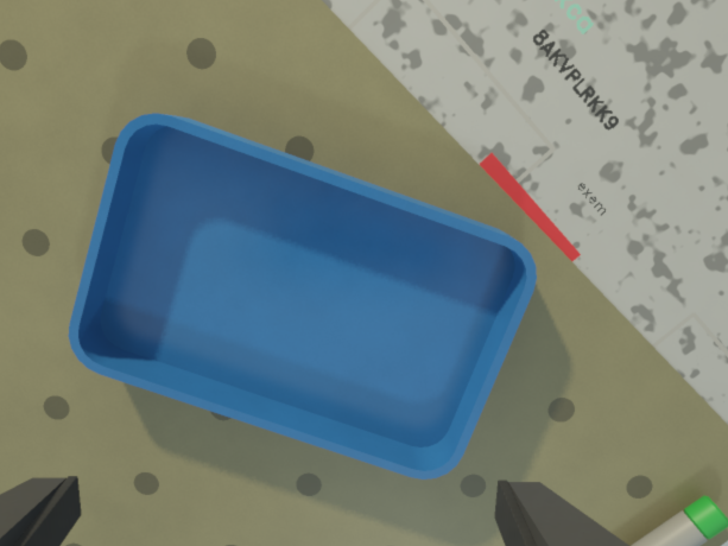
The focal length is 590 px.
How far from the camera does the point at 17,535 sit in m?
0.100

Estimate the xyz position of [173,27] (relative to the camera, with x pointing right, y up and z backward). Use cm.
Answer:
(-6.8, 8.8, -20.9)

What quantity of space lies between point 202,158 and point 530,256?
0.123 metres

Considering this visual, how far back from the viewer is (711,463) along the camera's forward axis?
0.791 feet

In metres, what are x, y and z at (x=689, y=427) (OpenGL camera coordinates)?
(0.132, -0.063, -0.238)

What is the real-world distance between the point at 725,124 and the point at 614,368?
10.0 centimetres

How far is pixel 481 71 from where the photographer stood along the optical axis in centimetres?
21.1

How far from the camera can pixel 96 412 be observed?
0.242 metres

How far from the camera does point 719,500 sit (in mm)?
245

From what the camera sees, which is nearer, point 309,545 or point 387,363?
point 387,363

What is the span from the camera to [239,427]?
242 millimetres

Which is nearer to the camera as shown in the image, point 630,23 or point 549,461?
point 630,23

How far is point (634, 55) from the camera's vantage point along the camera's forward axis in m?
0.209

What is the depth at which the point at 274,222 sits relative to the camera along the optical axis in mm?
220

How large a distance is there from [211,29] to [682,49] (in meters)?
0.167

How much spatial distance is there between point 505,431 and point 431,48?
15.2 centimetres

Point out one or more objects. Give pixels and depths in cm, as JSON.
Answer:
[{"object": "tray", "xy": [296, 297], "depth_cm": 22.6}]

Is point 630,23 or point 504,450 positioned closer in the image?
point 630,23
